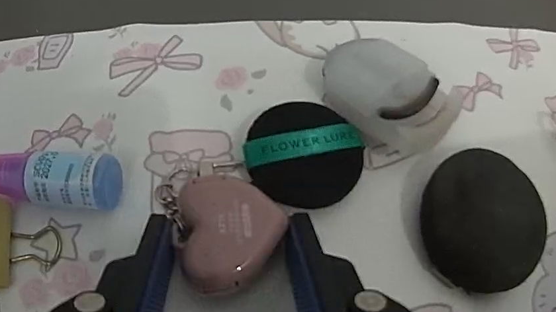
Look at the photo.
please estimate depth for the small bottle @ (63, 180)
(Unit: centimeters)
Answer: Roughly 12.4 centimeters
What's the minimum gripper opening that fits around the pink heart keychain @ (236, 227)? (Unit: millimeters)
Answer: Roughly 27 millimeters
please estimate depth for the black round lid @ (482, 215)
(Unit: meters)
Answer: Roughly 0.118 meters
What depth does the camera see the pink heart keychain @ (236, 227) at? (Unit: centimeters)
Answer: Roughly 11.0 centimeters
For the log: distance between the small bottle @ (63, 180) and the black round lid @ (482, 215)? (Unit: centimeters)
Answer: Roughly 14.2 centimeters
